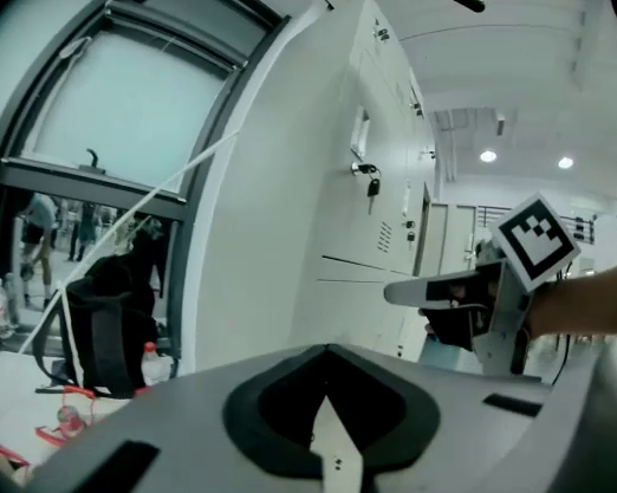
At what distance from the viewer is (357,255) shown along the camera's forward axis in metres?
0.29

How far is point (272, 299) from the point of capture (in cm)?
22.9

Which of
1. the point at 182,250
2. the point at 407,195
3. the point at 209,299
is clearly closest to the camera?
the point at 209,299

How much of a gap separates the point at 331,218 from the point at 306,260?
0.218 ft

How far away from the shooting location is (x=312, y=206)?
21.0cm

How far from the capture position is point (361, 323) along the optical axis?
334mm

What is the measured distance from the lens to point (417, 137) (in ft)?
1.79

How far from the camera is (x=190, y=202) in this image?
2.163 ft

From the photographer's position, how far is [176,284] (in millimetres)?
649

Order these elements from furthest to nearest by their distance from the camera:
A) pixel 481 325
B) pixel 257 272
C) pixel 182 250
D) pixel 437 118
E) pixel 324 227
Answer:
pixel 437 118, pixel 182 250, pixel 257 272, pixel 324 227, pixel 481 325

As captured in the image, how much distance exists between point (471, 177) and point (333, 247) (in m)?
7.32

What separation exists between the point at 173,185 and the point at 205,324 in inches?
24.12

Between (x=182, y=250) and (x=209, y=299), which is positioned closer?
(x=209, y=299)

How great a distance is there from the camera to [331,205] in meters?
0.23

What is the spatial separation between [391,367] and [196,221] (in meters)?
0.81

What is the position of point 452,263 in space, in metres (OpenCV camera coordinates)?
(0.712, 0.075, 0.724)

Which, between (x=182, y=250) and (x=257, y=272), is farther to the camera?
(x=182, y=250)

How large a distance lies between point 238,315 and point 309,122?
0.34 meters

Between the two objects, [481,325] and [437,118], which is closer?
[481,325]

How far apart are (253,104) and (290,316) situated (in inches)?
25.77

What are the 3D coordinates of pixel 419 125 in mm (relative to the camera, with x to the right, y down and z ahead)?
(429, -493, 563)

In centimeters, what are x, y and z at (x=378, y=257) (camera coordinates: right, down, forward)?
(14.8, 2.2, 35.7)

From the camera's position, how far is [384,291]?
0.19 meters
